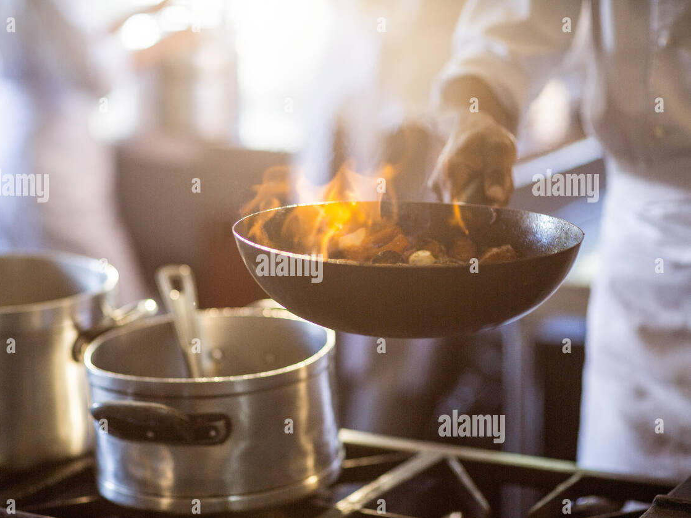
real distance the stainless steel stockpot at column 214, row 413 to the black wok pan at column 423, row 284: 0.25 m
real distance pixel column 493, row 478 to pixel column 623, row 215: 0.50 m
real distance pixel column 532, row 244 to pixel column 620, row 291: 0.56 m
